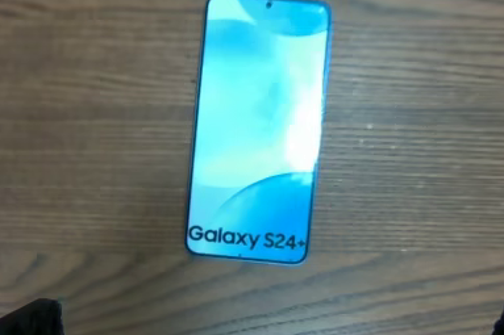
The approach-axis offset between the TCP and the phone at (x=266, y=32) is 19.2 cm.
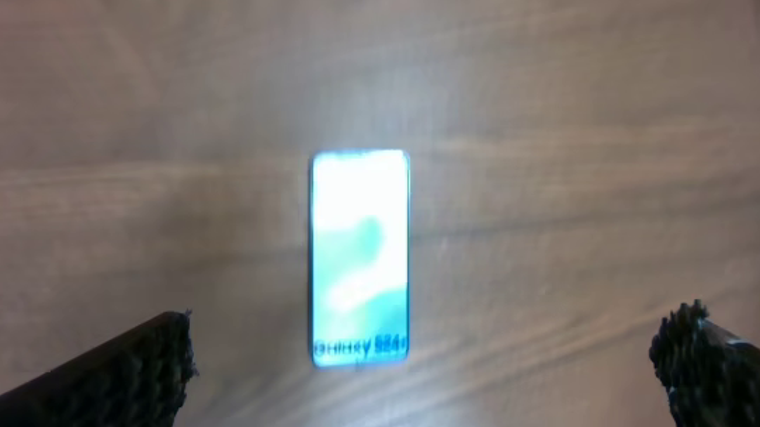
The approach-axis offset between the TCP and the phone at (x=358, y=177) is 24.3 cm.
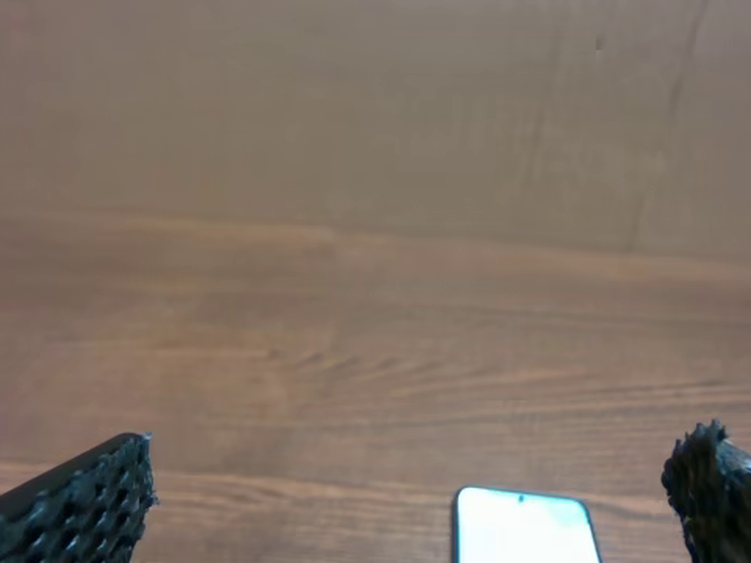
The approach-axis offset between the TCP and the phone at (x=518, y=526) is 11.8 cm.
